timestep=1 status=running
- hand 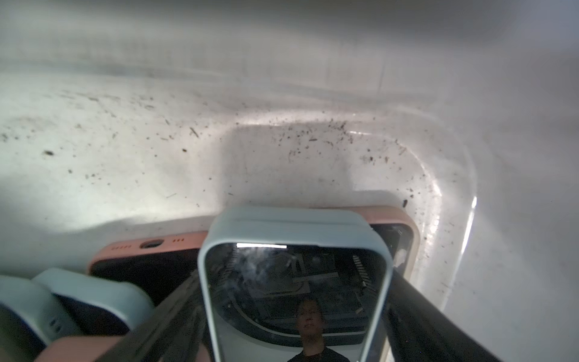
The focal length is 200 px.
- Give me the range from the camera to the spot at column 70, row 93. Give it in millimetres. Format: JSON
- {"answer_mm": 78}
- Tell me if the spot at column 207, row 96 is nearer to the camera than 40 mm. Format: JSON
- {"answer": false}
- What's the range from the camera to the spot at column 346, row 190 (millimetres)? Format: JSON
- {"answer_mm": 105}
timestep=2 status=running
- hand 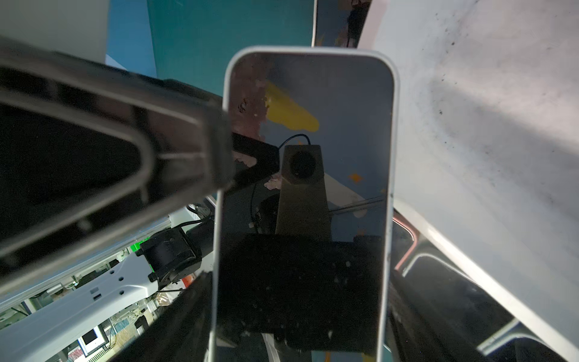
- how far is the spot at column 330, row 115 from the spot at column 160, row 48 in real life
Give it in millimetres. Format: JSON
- {"answer_mm": 472}
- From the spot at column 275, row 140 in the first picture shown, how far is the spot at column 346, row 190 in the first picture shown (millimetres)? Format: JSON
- {"answer_mm": 44}
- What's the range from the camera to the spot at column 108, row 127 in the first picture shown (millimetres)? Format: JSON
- {"answer_mm": 84}
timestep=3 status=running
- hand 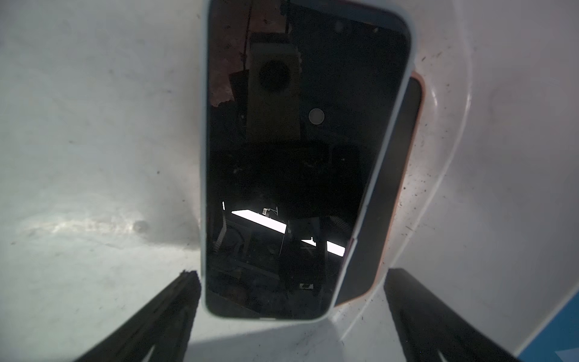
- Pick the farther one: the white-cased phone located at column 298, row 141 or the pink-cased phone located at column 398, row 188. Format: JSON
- {"answer": "pink-cased phone"}
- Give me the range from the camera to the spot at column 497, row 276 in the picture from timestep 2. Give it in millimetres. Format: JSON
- {"answer_mm": 96}
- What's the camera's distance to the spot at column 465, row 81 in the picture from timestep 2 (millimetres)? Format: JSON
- {"answer_mm": 138}
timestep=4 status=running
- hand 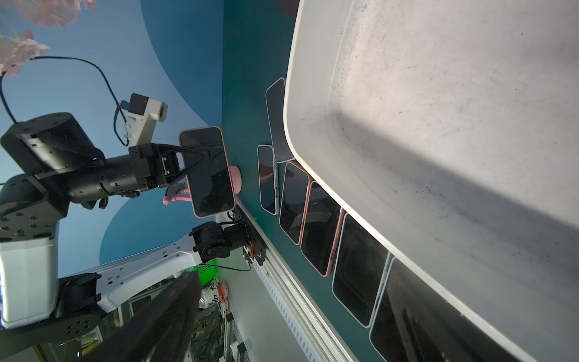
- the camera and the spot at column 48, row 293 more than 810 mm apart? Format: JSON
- {"answer": false}
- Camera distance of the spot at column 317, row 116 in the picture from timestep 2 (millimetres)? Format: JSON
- {"answer_mm": 74}
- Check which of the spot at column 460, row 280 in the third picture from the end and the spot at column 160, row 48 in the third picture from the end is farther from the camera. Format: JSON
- {"answer": "spot at column 160, row 48 in the third picture from the end"}
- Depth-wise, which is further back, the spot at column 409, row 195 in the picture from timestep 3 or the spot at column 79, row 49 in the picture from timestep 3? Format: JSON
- {"answer": "spot at column 409, row 195 in the picture from timestep 3"}
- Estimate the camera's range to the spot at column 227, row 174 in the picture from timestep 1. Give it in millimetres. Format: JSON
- {"answer_mm": 97}
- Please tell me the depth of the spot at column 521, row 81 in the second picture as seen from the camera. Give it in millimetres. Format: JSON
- {"answer_mm": 123}
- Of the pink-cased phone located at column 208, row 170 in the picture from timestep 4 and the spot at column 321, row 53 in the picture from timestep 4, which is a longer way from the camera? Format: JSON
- {"answer": "pink-cased phone located at column 208, row 170 in the picture from timestep 4"}
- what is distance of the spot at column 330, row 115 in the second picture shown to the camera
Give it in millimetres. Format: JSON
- {"answer_mm": 74}
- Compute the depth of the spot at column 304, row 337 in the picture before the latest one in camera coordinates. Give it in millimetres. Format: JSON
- {"answer_mm": 170}
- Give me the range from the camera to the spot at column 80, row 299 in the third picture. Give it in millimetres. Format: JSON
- {"answer_mm": 96}
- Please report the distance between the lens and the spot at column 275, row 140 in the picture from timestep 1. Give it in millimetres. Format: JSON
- {"answer_mm": 92}
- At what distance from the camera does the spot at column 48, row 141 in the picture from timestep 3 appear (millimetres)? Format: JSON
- {"answer_mm": 71}
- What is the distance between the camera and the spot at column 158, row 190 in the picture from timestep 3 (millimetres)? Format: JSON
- {"answer_mm": 89}
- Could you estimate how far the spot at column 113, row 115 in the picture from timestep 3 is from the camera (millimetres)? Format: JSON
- {"answer_mm": 74}
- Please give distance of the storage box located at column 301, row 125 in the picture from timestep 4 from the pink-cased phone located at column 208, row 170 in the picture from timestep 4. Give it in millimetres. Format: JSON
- {"answer_mm": 180}
